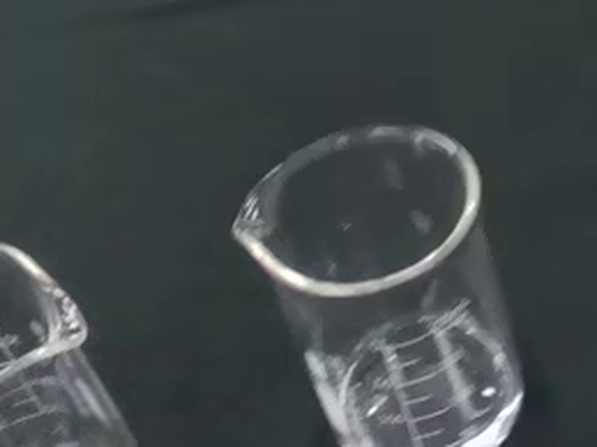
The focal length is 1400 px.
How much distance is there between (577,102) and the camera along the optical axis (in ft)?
1.787

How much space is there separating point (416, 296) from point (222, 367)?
130mm

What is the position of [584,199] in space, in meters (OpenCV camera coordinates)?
(0.104, -0.008, 0.508)

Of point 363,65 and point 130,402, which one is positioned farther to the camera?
point 363,65

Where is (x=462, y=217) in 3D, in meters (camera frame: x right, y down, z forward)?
(0.045, -0.001, 0.385)

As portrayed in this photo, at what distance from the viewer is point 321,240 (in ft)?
1.396

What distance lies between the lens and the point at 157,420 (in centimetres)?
48.9

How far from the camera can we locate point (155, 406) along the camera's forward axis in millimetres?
494

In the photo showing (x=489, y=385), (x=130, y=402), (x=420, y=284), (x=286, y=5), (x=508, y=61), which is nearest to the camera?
(x=420, y=284)

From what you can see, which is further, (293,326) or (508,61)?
(508,61)

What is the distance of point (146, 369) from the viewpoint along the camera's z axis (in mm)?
507

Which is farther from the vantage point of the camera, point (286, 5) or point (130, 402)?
point (286, 5)

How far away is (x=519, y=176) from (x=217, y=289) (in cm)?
12.0

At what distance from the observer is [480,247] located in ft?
1.301

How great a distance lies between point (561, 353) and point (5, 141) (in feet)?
0.894

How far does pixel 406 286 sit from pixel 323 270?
0.164ft

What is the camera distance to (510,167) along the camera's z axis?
530 millimetres

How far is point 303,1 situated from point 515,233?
185 mm

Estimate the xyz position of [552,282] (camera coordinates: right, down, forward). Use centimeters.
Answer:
(8.8, 2.1, 48.6)

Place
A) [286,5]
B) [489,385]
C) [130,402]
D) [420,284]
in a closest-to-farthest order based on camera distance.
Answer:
[420,284], [489,385], [130,402], [286,5]

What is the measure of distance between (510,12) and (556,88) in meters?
0.056

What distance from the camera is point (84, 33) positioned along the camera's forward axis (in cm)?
66.1

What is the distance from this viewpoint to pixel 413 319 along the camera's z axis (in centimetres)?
39.2
